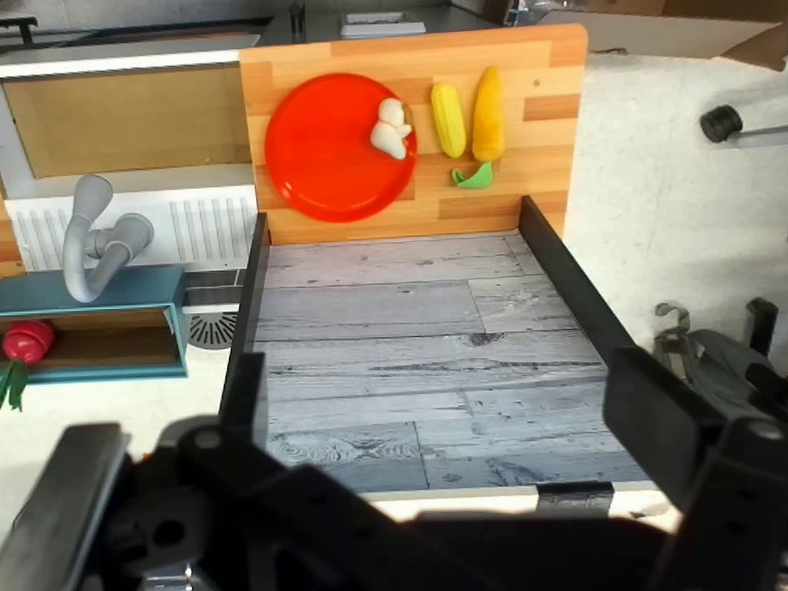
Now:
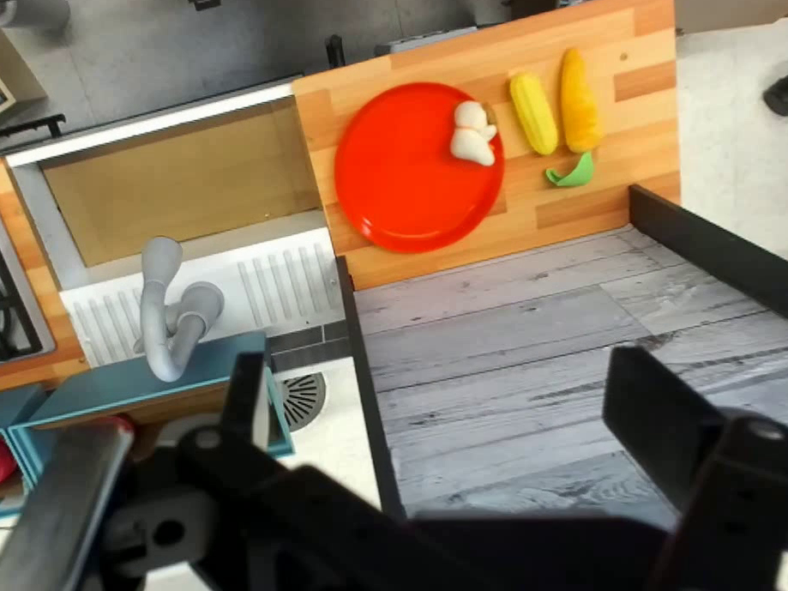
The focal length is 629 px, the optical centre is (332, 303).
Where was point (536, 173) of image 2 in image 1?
[444, 171]
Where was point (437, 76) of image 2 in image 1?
[369, 70]
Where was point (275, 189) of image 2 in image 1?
[218, 138]
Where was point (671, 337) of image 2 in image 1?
[498, 337]
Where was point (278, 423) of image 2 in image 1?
[177, 348]
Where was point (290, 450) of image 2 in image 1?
[183, 374]
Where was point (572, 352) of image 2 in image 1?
[418, 336]
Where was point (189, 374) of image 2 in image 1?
[107, 297]
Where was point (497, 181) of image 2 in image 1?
[407, 173]
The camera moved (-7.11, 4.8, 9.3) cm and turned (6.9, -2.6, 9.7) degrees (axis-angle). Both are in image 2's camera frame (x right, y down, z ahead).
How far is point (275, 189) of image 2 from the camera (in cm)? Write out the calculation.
In image 1: (218, 138)
Lens distortion: small
Corrected for the turn = (218, 138) rotated by (-6.9, 2.6, -9.7) degrees = (230, 236)
Disparity in y = 236 - 189 = 47 px
Pixels from centre = 236 - 303 = -67 px
Depth = (focal length * move down - pixels from centre * move ahead) / disparity = (629 * 4.8 - (-67) * 9.3) / 47 = (3019.2 - (-623.1)) / 47 = 3642.3 / 47 = 77.5 cm
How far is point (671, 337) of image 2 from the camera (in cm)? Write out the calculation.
In image 1: (498, 337)
Lens distortion: small
Corrected for the turn = (498, 337) rotated by (-6.9, 2.6, -9.7) degrees = (541, 383)
Disparity in x = 541 - 671 = -130 px
Pixels from centre = 541 - 332 = 209 px
Depth = (focal length * move right - pixels from centre * move ahead) / disparity = (629 * (-7.11) - 209 * 9.3) / (-130) = (-4472.19 - 1943.7) / (-130) = -6415.89 / (-130) = 49.4 cm
